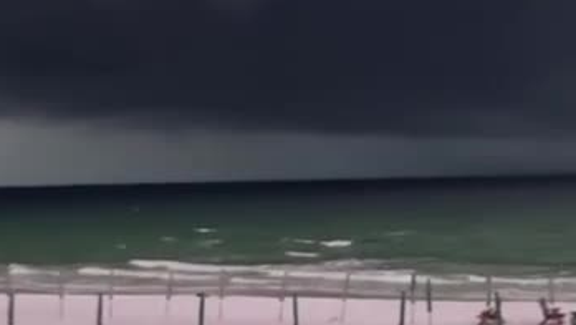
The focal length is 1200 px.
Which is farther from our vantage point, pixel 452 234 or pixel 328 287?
pixel 452 234

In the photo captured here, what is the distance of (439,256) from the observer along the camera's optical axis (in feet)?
173

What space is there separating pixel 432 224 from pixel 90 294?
40132 millimetres

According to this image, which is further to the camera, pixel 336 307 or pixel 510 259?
pixel 510 259

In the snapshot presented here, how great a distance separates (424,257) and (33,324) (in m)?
26.1

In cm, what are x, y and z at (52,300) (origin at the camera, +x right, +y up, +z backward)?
(-633, -372, -3280)

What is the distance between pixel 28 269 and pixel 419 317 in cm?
2436

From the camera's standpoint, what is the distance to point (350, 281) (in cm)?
4006

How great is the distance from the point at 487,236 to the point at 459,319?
1380 inches

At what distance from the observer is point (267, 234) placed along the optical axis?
2630 inches

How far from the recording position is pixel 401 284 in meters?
38.9

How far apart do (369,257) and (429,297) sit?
911 inches

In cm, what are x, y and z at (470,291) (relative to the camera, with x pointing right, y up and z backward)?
(569, -400, -3720)

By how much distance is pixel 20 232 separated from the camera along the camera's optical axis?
239 feet

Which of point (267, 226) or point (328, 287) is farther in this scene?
point (267, 226)

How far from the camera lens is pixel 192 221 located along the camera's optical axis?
8002 cm

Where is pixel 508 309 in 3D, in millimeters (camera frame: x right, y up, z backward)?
(5685, -3774, -30710)

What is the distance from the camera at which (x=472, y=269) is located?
46379 mm

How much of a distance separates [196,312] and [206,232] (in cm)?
3892

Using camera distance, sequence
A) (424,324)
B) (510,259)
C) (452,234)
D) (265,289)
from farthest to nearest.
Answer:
1. (452,234)
2. (510,259)
3. (265,289)
4. (424,324)

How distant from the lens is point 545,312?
90.8 ft

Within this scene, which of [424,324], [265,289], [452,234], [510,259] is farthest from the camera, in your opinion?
[452,234]

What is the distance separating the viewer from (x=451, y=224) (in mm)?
72237
